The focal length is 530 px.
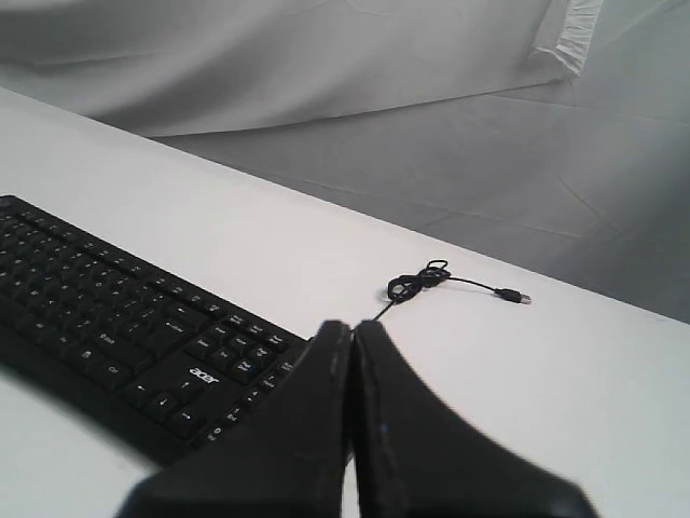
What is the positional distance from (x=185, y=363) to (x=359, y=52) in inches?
31.94

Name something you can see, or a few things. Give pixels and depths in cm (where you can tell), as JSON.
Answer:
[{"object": "keyboard", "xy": [119, 323], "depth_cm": 37.9}, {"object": "coiled cable", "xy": [414, 284]}]

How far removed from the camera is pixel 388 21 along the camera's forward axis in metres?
0.978

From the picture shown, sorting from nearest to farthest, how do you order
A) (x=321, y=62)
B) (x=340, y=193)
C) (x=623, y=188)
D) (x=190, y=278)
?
1. (x=190, y=278)
2. (x=623, y=188)
3. (x=321, y=62)
4. (x=340, y=193)

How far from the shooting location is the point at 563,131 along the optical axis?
91.2 centimetres

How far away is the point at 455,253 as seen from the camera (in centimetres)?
67.8

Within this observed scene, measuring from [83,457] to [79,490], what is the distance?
23 mm

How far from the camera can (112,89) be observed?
1321mm

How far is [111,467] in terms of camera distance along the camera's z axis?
314 mm

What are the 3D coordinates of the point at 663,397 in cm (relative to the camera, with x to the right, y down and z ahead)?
(28.8, 14.5, 48.4)

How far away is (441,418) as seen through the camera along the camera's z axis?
0.245ft

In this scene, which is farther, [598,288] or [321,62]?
[321,62]

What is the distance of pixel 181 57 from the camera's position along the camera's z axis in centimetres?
119.5

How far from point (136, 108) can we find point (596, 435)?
1.218 metres

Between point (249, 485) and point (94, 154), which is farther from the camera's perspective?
point (94, 154)

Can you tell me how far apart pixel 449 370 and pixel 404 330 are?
0.060 m

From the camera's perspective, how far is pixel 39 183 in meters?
0.626

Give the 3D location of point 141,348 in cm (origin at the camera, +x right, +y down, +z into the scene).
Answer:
(-13.5, 7.4, 35.6)
